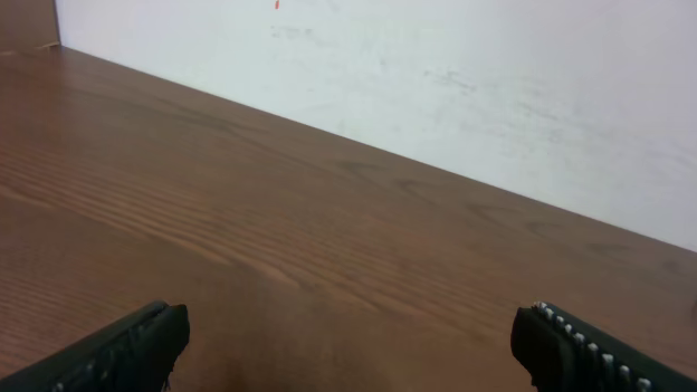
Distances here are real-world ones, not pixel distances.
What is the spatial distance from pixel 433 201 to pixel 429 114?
145 mm

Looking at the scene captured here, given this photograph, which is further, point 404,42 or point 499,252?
point 404,42

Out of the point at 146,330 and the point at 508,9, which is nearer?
the point at 146,330

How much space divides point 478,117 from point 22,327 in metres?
0.56

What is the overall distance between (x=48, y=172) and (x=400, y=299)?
35.4cm

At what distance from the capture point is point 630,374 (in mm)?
62

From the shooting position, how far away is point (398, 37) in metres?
0.52

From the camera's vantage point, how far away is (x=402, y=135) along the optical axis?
58.5 centimetres

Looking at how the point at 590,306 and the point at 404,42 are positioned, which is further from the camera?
the point at 404,42

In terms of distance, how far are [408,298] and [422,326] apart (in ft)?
0.10

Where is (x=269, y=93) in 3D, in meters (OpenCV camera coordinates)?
(-0.126, -0.164, 0.581)

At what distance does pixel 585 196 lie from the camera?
0.59 metres

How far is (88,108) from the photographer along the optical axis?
18.02 inches

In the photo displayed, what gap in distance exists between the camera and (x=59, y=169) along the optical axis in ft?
1.16

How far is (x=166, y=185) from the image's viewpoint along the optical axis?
1.241 feet

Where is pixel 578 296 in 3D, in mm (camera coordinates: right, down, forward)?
(270, 118, 420)

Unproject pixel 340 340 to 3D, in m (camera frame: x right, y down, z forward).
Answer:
(-0.007, 0.113, 0.284)

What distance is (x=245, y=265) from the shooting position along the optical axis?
319 mm

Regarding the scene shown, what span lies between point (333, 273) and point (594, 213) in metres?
0.51

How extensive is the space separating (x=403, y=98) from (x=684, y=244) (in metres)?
0.55

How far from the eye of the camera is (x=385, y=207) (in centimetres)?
46.3

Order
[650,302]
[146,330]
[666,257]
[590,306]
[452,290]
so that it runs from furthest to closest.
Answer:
1. [666,257]
2. [650,302]
3. [590,306]
4. [452,290]
5. [146,330]

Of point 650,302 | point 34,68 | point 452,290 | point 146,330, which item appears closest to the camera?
point 146,330
